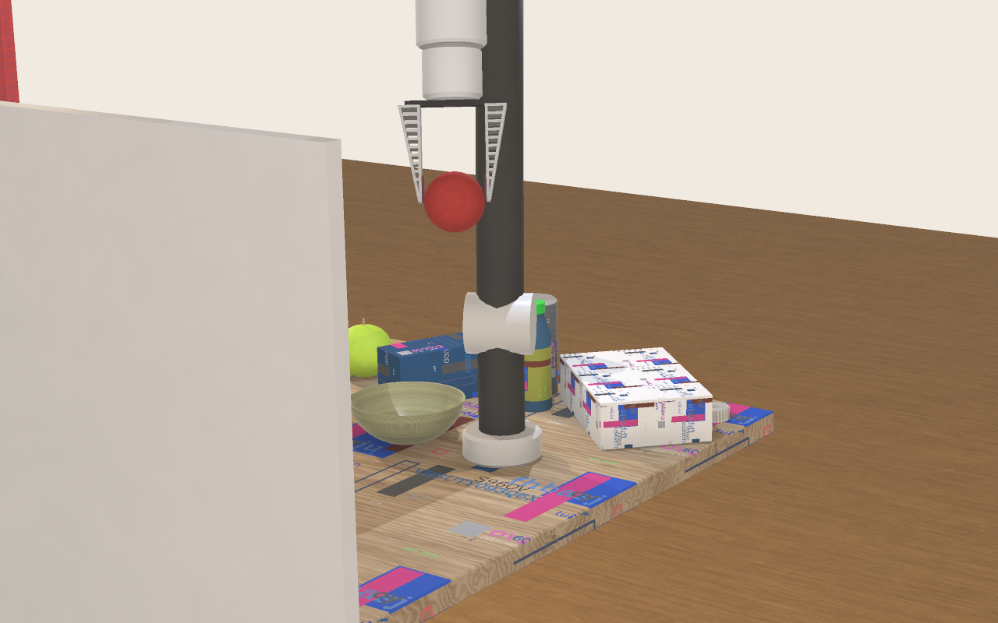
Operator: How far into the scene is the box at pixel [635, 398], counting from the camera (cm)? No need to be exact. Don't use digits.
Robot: two hundred thirty-two centimetres
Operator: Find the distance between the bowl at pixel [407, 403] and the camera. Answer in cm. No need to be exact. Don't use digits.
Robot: two hundred forty-three centimetres
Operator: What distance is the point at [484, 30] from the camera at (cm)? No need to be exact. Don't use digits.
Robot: one hundred eighty-nine centimetres
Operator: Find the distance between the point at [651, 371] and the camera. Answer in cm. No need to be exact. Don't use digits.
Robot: two hundred forty-three centimetres
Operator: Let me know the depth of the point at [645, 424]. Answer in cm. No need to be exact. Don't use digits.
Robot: two hundred thirty-two centimetres
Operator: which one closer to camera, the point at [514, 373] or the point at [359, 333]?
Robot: the point at [514, 373]
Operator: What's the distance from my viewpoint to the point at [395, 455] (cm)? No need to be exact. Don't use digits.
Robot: two hundred thirty-one centimetres
